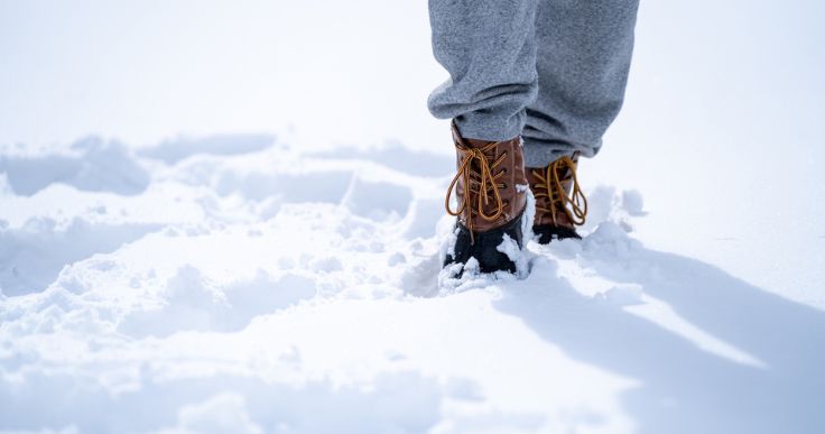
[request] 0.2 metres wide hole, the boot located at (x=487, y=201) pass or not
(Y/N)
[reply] Y
